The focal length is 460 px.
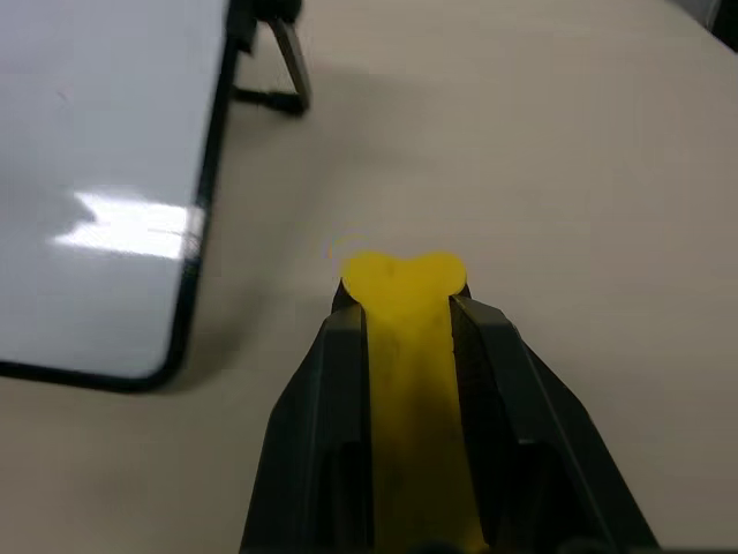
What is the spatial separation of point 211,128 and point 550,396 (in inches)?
5.01

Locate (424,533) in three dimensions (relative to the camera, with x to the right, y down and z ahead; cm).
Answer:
(1.1, 4.4, 7.7)

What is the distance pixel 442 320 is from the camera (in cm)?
9.7

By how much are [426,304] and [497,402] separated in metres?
0.04

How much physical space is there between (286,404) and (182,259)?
0.08 m

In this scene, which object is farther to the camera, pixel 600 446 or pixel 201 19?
pixel 201 19

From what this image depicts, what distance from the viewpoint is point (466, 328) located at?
86mm

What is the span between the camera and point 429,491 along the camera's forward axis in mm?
81

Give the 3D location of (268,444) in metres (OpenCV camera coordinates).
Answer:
(-0.013, 0.024, 0.064)

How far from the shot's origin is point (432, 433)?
8.6 cm

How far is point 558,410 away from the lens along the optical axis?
0.07 m

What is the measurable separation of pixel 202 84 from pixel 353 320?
0.10 m

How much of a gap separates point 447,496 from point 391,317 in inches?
1.41

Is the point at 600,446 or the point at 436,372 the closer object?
the point at 600,446

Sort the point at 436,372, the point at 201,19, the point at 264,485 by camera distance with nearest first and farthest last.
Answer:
the point at 264,485 < the point at 436,372 < the point at 201,19

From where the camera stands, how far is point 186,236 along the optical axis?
0.14 m

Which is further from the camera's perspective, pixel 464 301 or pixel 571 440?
pixel 464 301

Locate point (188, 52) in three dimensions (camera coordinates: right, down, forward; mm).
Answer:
(-57, -74, 149)

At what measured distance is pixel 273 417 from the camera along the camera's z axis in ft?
0.22

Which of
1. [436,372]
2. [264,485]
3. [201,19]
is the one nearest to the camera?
[264,485]

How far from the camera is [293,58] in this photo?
0.16 meters

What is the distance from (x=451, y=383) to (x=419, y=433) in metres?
0.01

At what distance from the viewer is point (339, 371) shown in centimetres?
7.0
